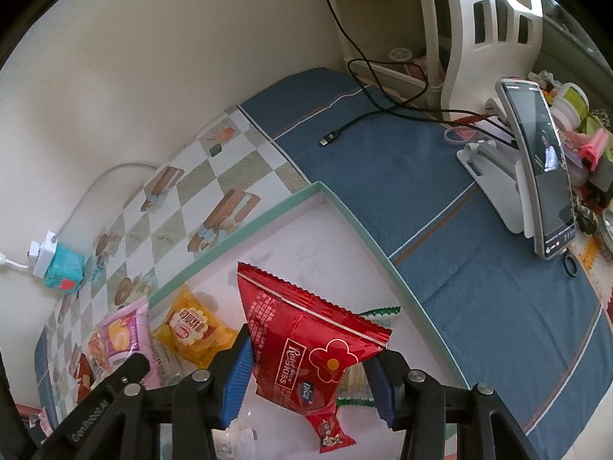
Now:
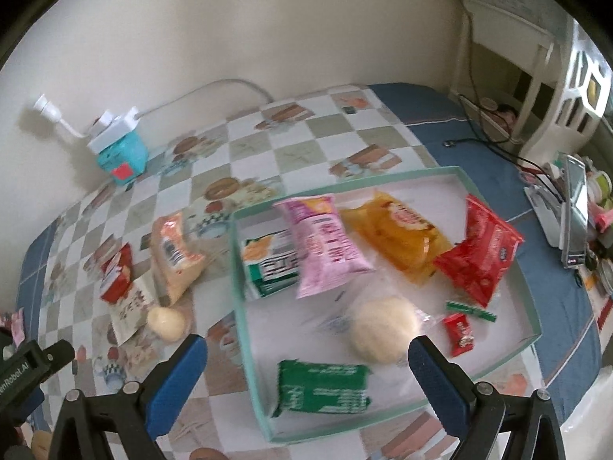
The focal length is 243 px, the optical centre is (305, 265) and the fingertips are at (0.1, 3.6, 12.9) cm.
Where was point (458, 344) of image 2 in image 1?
[323, 444]
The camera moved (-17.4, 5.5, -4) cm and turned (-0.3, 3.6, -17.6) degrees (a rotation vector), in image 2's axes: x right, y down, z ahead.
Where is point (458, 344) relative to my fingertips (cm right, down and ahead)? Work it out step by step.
Same point in image 1: (323, 444)
Lens distortion: too large to triangulate
Depth by eye ≈ 18.0 cm
Right of the camera ≈ 13.9 cm
Down from the camera ≈ 7.2 cm
Offset = (right, down, depth) - fingertips = (13.9, 7.2, 18.0) - (0.1, 3.6, 12.9) = (13.8, 3.6, 5.1) cm
Between the fingers? no
